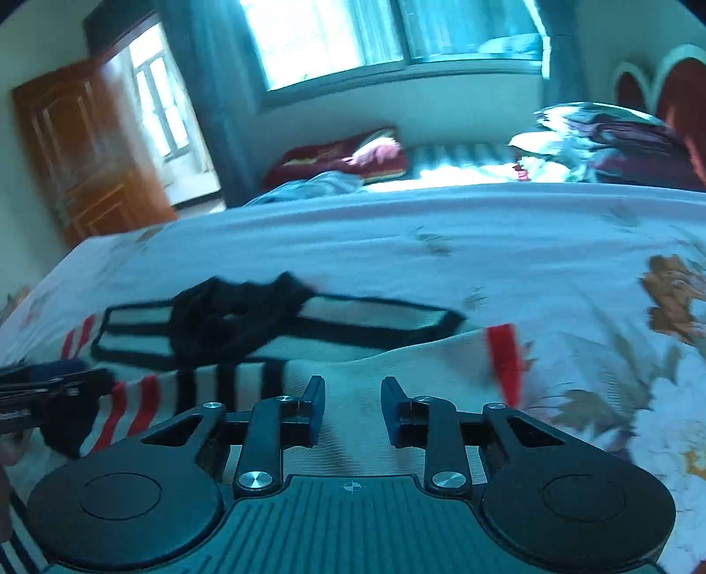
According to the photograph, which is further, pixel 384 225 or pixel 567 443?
pixel 384 225

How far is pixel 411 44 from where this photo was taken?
4.334 ft

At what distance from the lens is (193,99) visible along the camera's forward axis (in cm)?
146.7

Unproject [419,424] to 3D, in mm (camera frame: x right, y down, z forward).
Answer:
(19, 34, 88)

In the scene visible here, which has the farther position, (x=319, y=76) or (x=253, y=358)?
(x=319, y=76)

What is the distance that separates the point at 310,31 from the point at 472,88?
0.969m

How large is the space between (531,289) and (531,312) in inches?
1.02

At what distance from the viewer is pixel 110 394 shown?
0.227 meters

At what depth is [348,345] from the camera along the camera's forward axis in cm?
23.0

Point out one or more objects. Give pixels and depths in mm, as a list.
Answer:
- floral bedsheet (441,230): 319 mm

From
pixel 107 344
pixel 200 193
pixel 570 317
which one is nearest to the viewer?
pixel 570 317

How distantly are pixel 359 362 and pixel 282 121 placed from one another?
1.840 metres

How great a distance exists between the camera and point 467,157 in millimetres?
1315

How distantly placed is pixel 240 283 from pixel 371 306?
0.149m

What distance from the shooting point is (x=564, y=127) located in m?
0.778

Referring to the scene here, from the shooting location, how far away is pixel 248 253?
1.236 ft

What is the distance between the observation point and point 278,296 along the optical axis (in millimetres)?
281

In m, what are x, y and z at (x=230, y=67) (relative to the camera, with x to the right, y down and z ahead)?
(-0.703, -1.363, 1.429)
